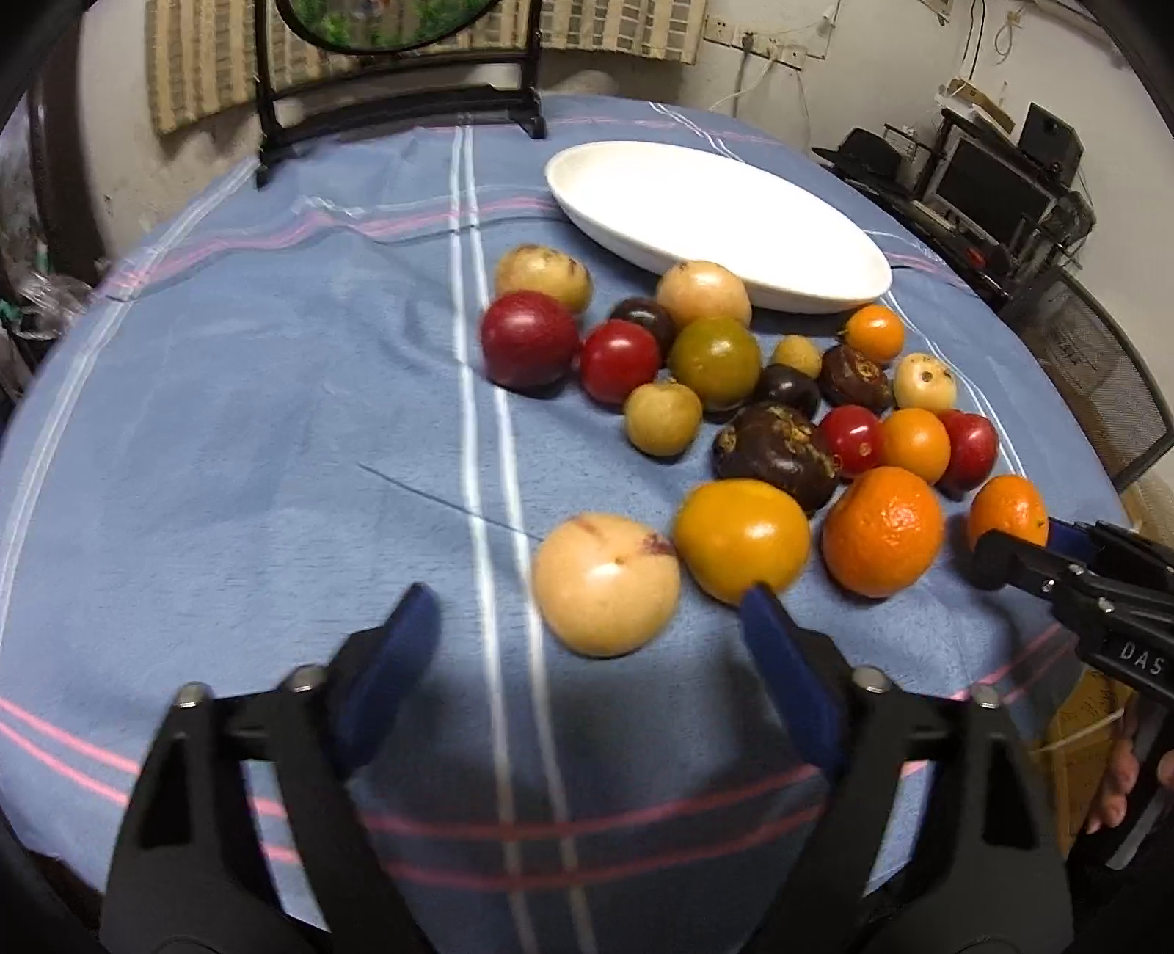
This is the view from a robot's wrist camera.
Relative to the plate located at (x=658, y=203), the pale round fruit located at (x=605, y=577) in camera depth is closer.
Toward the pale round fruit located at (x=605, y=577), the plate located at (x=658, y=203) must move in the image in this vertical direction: down.
